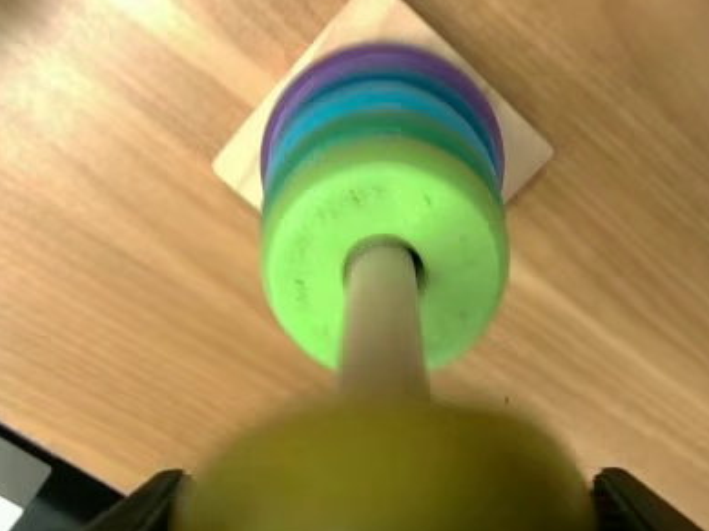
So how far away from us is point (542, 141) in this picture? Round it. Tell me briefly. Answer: That's 23 cm.
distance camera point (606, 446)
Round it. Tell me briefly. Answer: 30 cm, roughly.
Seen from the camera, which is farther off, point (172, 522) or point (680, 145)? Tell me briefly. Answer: Point (680, 145) sits farther back.
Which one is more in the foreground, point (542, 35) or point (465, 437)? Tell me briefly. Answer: point (465, 437)
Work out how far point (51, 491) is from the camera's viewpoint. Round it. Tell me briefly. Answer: It's 33 cm away.
